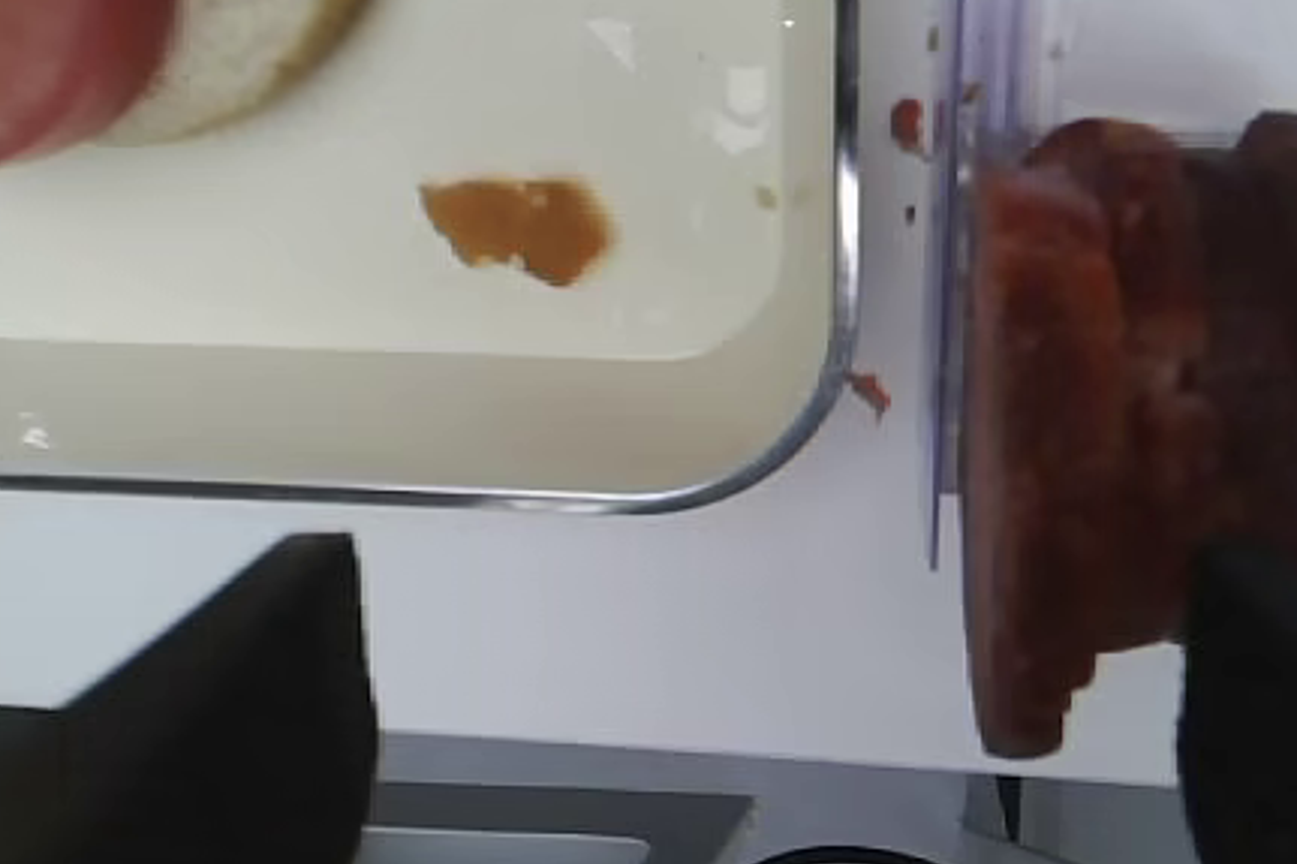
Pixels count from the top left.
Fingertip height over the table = 3.5 in
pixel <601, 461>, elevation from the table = 0.8 in
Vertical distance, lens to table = 7.4 in
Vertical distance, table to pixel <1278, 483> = 2.3 in
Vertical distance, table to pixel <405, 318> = 0.0 in
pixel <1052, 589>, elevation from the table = 2.9 in
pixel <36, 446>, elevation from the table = 0.9 in
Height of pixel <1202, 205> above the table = 1.6 in
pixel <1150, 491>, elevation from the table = 2.4 in
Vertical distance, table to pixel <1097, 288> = 2.3 in
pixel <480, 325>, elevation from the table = 0.0 in
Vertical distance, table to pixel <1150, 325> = 2.2 in
